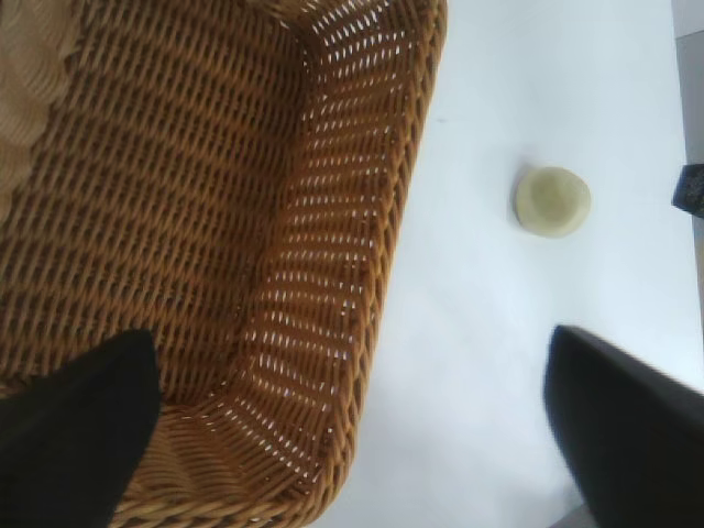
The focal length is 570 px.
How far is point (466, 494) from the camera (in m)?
0.429
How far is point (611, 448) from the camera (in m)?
0.099
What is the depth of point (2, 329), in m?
0.244
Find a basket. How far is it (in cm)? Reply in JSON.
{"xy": [209, 200], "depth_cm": 30.1}
